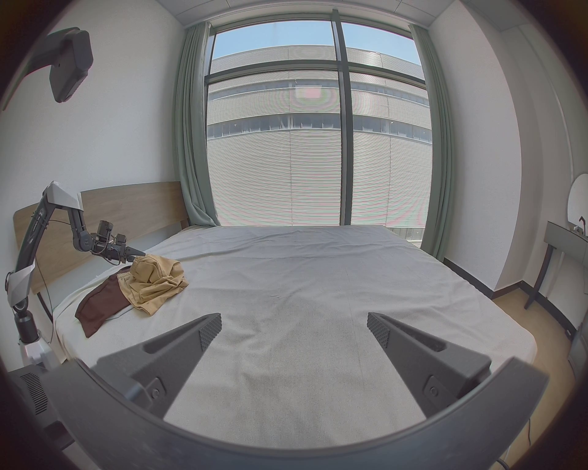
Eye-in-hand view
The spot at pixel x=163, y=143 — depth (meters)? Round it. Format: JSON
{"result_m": 1.1}

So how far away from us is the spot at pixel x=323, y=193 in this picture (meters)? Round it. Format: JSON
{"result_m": 1.5}

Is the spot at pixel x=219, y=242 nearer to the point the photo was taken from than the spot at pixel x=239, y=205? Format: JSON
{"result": true}

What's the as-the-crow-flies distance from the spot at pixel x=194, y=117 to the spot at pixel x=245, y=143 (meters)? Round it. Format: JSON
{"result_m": 0.6}

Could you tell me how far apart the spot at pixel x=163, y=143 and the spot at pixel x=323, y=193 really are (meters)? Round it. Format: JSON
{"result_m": 1.6}

